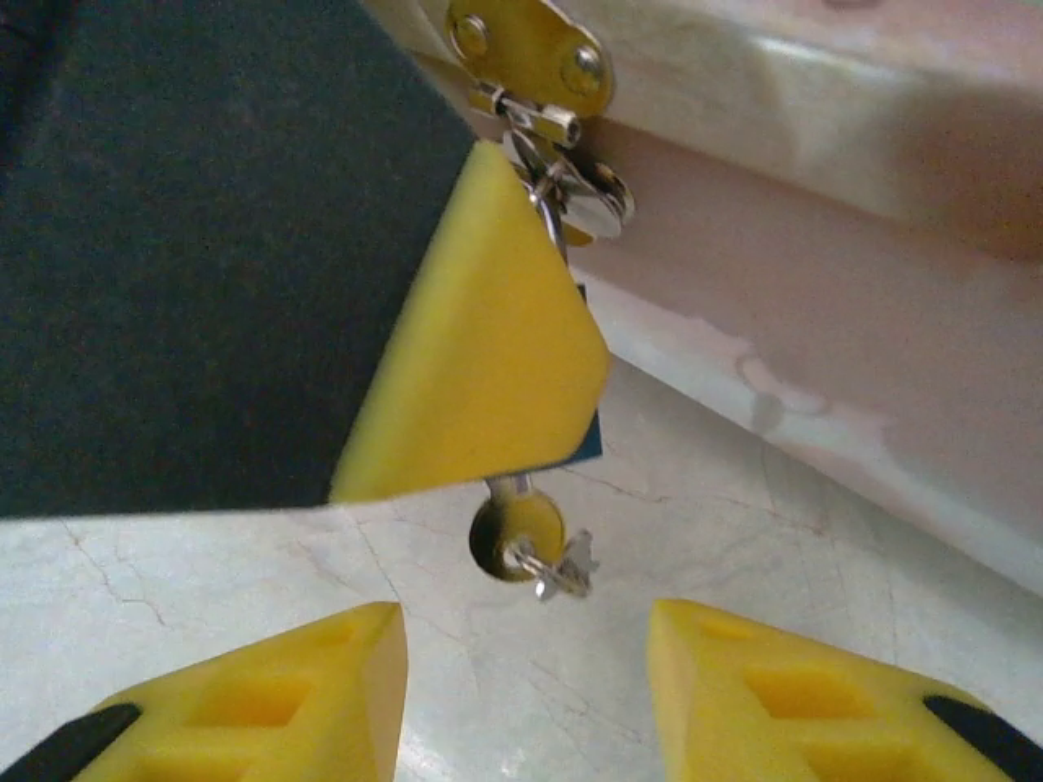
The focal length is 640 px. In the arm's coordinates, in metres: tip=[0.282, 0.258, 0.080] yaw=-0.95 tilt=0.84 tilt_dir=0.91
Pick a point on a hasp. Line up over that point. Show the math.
Hasp: at (519, 44)
Going straight down, the gripper lands at: (612, 625)
Gap right in the picture ≈ 0.015 m (measured in the arm's xy plane; from this camera angle, the point appears left of the landing spot)
Gap up in the picture ≈ 0.062 m
Picture right, in the arm's axes = (cos(yaw), sin(yaw)) = (cos(-0.95), sin(-0.95)) = (0.582, -0.813)
Picture up, in the arm's axes = (-sin(yaw), cos(yaw)) = (0.813, 0.582)
Move = gap right * picture right + gap up * picture up = 0.015 * (0.582, -0.813) + 0.062 * (0.813, 0.582) = (0.059, 0.024) m
Target = tip + move = (0.282, 0.258) + (0.059, 0.024) = (0.341, 0.282) m
Length of the move = sqrt(0.059^2 + 0.024^2) = 0.064 m
Lined up before moving (within 0.02 m)? 0.064 >= 0.02, so no
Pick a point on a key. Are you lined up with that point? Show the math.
Key: at (525, 535)
Going straight down, the gripper lands at: (612, 625)
Gap right in the picture ≈ 0.003 m
Gap up in the picture ≈ 0.013 m
Picture right, in the arm's axes = (cos(yaw), sin(yaw)) = (cos(-0.95), sin(-0.95)) = (0.582, -0.813)
Picture up, in the arm's axes = (-sin(yaw), cos(yaw)) = (0.813, 0.582)
Move = gap right * picture right + gap up * picture up = 0.003 * (0.582, -0.813) + 0.013 * (0.813, 0.582) = (0.012, 0.005) m
Target = tip + move = (0.282, 0.258) + (0.012, 0.005) = (0.294, 0.263) m
Length of the move = sqrt(0.012^2 + 0.005^2) = 0.013 m
Lined up (within 0.02 m)? 0.013 < 0.02, so yes
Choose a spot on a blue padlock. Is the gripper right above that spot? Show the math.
Blue padlock: at (590, 432)
Going straight down, the gripper lands at: (612, 625)
Gap right in the picture ≈ 0.014 m (measured in the arm's xy plane; from this camera angle, the point appears left of the landing spot)
Gap up in the picture ≈ 0.026 m
Picture right, in the arm's axes = (cos(yaw), sin(yaw)) = (cos(-0.95), sin(-0.95)) = (0.582, -0.813)
Picture up, in the arm's axes = (-sin(yaw), cos(yaw)) = (0.813, 0.582)
Move = gap right * picture right + gap up * picture up = 0.014 * (0.582, -0.813) + 0.026 * (0.813, 0.582) = (0.029, 0.004) m
Target = tip + move = (0.282, 0.258) + (0.029, 0.004) = (0.311, 0.262) m
Length of the move = sqrt(0.029^2 + 0.004^2) = 0.029 m
Lined up (within 0.02 m)? 0.029 >= 0.02, so no
